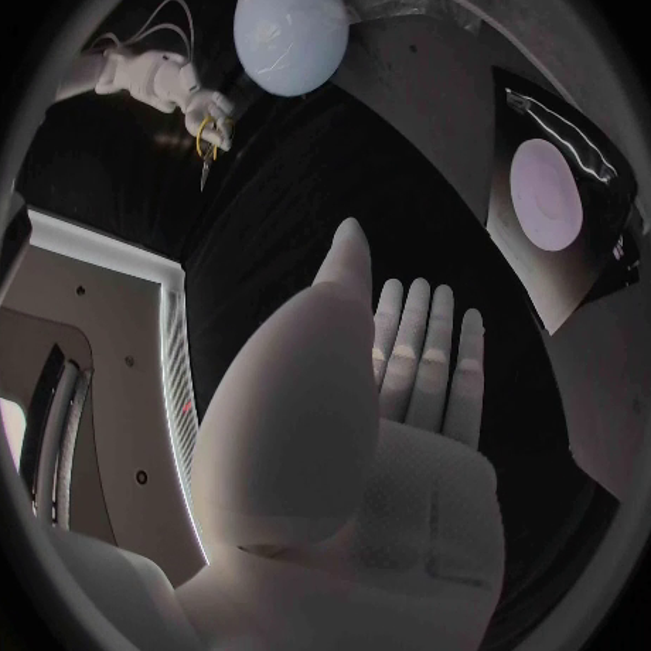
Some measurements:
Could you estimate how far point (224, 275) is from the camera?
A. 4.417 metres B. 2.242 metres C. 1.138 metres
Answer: C
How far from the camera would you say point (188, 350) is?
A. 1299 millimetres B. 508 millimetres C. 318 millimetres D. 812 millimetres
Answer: A
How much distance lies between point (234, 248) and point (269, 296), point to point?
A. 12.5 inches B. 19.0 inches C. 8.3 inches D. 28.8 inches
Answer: B
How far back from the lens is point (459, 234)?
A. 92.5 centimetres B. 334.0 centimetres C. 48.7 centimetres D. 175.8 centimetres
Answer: C
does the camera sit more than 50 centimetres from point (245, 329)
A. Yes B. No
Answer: A
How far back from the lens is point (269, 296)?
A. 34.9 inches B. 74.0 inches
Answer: A
